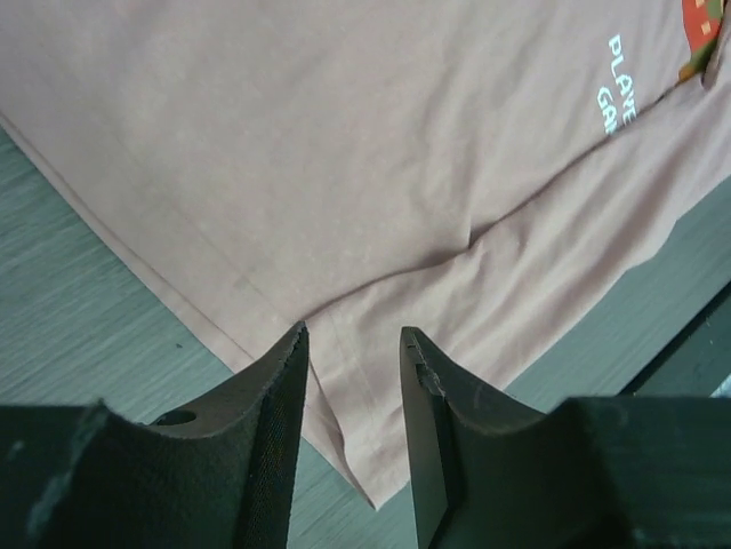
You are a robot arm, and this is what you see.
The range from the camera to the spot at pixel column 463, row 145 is 26 cm.
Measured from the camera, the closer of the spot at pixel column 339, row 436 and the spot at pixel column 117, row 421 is the spot at pixel column 117, row 421.
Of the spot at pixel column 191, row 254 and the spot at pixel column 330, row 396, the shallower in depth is the spot at pixel column 191, row 254.
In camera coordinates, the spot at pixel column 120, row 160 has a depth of 18 cm.
